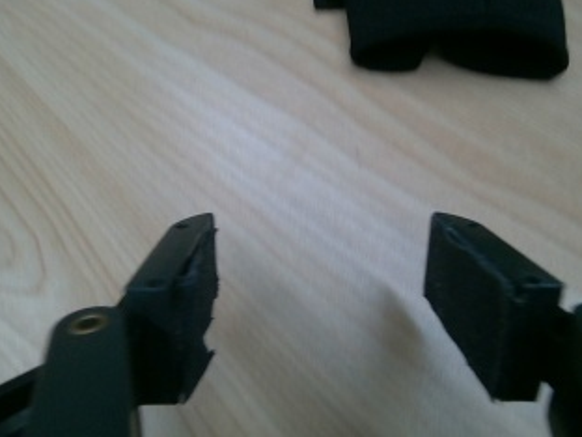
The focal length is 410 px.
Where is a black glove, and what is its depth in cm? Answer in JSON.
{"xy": [461, 21], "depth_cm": 14.8}
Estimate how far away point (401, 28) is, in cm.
15.2
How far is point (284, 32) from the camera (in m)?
0.174
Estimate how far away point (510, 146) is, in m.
0.146
